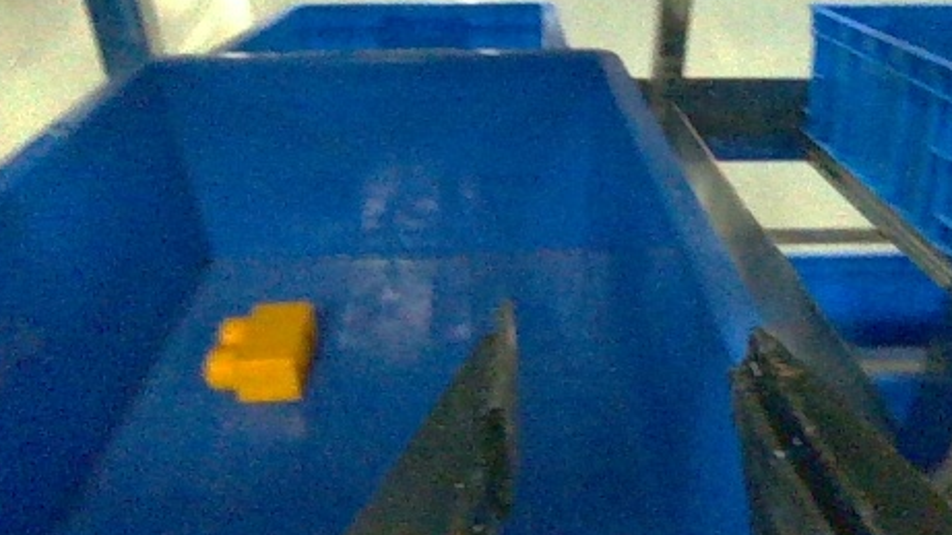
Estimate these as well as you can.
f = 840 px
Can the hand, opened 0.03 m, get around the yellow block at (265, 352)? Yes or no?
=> no
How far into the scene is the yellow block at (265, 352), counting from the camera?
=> roughly 512 mm
